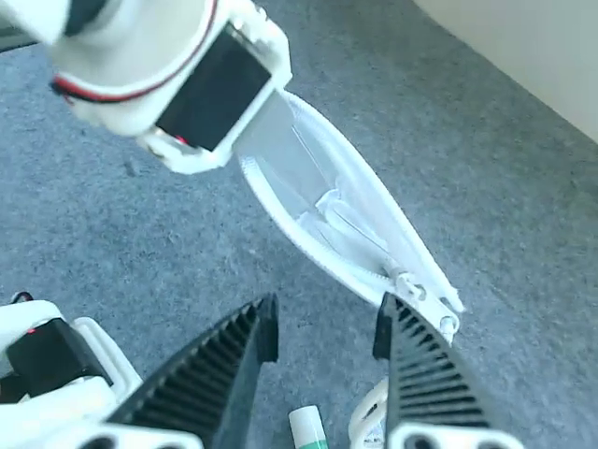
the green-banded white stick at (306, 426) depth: 26.1 centimetres
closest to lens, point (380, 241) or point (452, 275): point (380, 241)
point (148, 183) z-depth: 39.1 centimetres
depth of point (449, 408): 8.3 centimetres
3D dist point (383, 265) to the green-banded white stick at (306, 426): 14.5 centimetres
